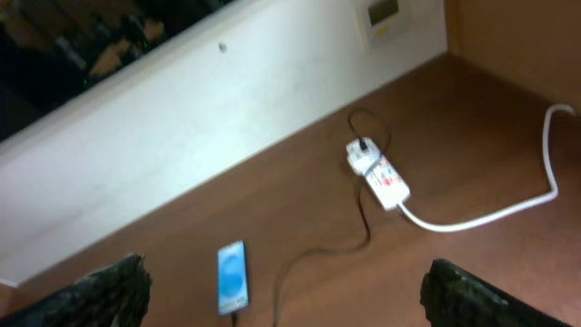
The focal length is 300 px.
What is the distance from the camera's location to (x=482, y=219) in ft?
1.759

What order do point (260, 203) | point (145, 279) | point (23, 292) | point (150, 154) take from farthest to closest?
1. point (23, 292)
2. point (150, 154)
3. point (260, 203)
4. point (145, 279)

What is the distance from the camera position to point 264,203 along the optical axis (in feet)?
2.568

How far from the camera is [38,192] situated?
81.7 centimetres

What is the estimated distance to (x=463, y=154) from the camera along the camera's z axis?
641 millimetres

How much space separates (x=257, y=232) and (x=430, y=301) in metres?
0.658

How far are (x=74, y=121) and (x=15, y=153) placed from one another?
0.570ft

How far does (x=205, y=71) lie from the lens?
0.740 metres

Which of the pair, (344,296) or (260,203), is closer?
(344,296)

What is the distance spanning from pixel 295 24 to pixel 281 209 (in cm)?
46.1

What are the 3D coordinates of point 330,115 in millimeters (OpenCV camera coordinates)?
(123, -147, 911)

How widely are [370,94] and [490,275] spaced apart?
1.922ft

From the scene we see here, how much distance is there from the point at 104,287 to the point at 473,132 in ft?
2.492

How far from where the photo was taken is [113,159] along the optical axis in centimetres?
81.7

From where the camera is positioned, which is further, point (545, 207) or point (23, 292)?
point (23, 292)

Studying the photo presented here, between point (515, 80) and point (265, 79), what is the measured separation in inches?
24.21

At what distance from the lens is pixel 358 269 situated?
0.571 m

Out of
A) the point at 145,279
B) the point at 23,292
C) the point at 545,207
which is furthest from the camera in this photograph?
the point at 23,292

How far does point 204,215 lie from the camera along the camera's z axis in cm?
84.5

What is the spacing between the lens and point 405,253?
556 millimetres

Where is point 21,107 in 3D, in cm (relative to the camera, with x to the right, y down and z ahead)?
(-62.1, -12.9, 66.9)

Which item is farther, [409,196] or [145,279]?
[409,196]

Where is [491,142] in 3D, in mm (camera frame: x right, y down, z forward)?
(432, -46, 633)
